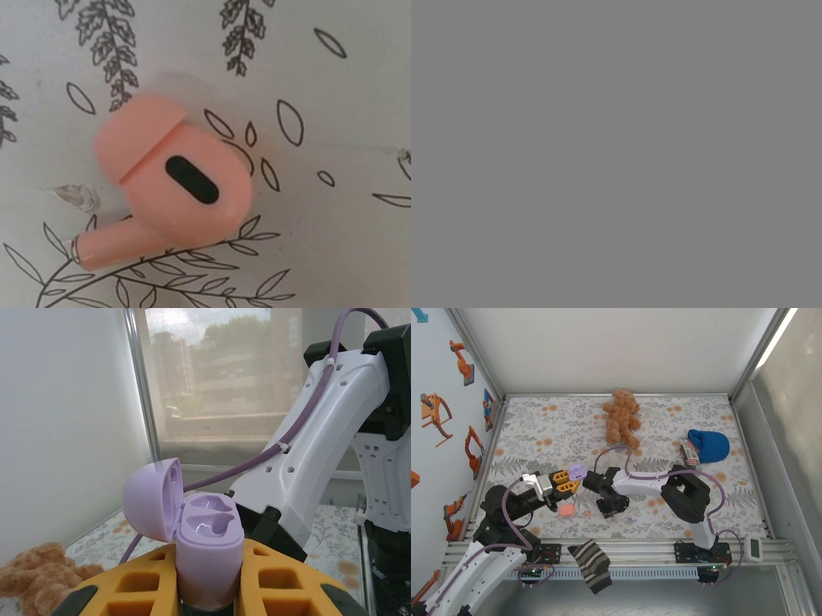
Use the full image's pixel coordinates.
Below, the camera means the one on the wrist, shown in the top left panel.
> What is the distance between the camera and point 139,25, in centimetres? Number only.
6.6
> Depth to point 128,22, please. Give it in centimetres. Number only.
6.6
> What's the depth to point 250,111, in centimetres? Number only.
6.8
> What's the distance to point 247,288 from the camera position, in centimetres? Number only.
8.3
